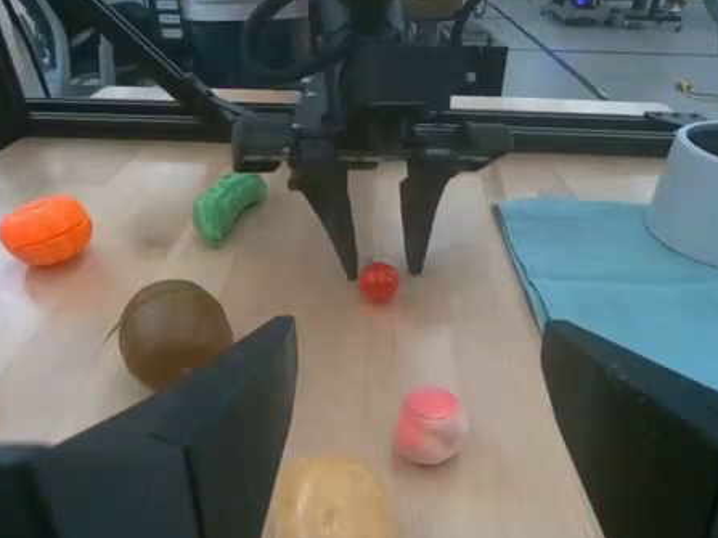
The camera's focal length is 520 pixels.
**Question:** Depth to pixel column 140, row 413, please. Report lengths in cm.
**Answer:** 7.0

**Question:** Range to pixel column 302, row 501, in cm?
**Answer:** 18.1

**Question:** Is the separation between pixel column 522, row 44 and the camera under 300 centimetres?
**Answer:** No.

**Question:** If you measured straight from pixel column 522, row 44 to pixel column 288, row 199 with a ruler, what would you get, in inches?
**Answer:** 160.6

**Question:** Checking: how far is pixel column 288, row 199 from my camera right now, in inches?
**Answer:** 17.2

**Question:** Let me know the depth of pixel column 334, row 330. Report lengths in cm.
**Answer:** 30.4

